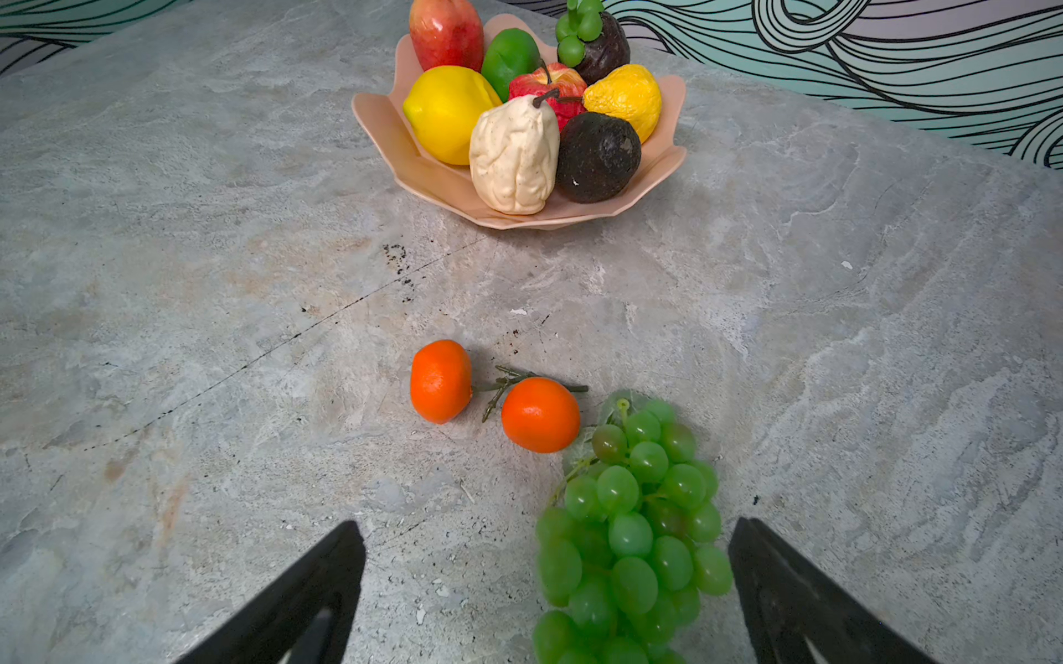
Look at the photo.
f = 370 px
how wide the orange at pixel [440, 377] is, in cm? 3.1
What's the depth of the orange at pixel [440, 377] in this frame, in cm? 19.5
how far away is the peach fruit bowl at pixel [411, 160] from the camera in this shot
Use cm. 28.1
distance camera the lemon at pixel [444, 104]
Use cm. 26.7
